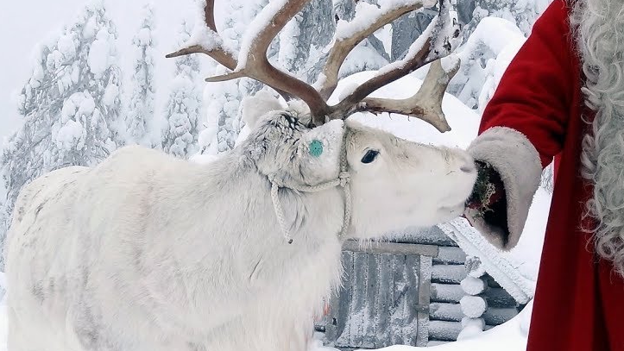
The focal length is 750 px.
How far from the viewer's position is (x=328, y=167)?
2.02 m

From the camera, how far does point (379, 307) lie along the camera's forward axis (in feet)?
23.4

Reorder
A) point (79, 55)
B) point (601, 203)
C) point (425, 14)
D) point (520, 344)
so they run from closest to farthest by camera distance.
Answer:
point (601, 203), point (520, 344), point (425, 14), point (79, 55)

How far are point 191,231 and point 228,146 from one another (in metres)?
8.77

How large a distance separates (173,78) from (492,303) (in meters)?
8.87

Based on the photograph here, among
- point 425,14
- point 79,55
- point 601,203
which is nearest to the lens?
point 601,203

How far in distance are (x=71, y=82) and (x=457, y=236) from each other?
8.03m

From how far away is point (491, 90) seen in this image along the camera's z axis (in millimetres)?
7253

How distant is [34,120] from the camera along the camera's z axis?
1227 cm

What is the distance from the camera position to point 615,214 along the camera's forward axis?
196 centimetres

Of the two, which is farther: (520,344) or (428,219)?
(520,344)

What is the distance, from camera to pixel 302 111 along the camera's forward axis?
218 cm

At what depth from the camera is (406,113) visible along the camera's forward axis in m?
2.34

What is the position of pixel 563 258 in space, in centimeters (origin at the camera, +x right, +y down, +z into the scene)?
(71, 23, 209)

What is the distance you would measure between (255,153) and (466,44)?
27.5 feet

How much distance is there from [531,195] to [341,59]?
2.29 ft

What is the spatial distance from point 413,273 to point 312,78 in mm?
3997

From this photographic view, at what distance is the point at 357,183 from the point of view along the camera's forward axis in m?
2.08

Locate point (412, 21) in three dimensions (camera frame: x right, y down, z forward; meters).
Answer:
(1.42, -2.18, 10.51)

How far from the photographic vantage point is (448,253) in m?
7.07

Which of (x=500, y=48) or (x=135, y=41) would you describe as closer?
(x=500, y=48)

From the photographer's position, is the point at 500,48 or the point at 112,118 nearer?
the point at 500,48

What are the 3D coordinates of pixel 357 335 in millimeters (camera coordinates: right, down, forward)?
(440, 1519, 7189)
